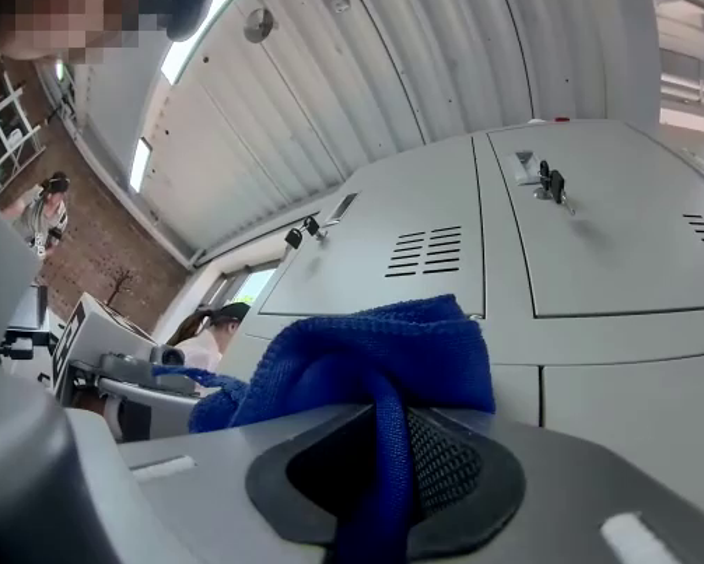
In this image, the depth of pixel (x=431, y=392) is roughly 0.084 metres.
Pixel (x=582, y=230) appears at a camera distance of 0.104 metres.
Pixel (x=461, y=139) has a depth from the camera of 0.358 metres.
